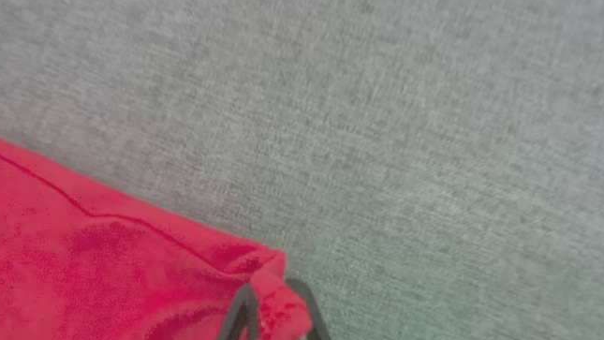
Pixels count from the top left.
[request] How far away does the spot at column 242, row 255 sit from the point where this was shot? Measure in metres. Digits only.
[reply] 0.109
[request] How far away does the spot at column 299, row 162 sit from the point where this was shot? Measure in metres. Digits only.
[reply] 0.125
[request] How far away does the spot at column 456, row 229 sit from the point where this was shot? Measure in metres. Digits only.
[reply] 0.125
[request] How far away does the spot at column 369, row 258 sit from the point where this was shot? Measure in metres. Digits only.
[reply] 0.122
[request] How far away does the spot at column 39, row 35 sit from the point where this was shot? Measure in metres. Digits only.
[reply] 0.126
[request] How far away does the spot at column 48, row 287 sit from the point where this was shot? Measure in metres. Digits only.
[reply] 0.105
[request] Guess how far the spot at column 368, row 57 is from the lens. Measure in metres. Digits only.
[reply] 0.133
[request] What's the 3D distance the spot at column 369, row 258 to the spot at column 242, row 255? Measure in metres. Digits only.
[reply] 0.035
